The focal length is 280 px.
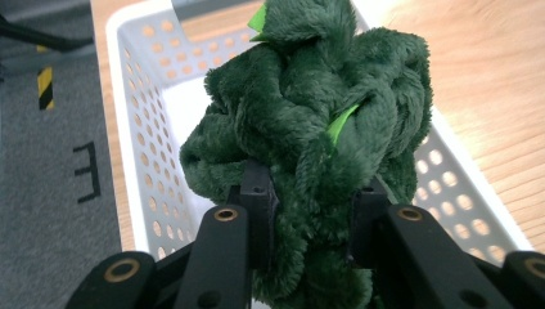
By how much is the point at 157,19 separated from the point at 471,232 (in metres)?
0.243

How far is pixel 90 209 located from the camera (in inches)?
33.82

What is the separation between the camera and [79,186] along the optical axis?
88.7 centimetres

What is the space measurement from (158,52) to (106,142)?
86.3cm

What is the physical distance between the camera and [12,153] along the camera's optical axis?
93.7 centimetres

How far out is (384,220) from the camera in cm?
7.1

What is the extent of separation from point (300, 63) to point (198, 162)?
5.9 centimetres

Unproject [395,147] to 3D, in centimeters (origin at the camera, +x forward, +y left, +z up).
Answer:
(9.6, -4.2, 0.3)

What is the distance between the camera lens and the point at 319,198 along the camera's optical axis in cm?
7.9

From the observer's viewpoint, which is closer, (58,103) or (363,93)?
(363,93)

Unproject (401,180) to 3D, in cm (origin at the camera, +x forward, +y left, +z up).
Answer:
(12.1, -5.6, -1.1)

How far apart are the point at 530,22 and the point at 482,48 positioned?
62 mm

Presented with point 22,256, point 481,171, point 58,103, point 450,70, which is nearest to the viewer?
point 481,171

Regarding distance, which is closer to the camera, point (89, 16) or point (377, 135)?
point (377, 135)

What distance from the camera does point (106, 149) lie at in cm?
93.0

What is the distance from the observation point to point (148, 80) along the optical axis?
0.226m

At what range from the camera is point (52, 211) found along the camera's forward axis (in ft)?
2.818

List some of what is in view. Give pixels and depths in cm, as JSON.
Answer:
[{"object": "white perforated basket", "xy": [142, 129], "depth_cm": 17.6}, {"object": "dark green plush toy", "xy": [315, 129], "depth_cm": 7.3}]
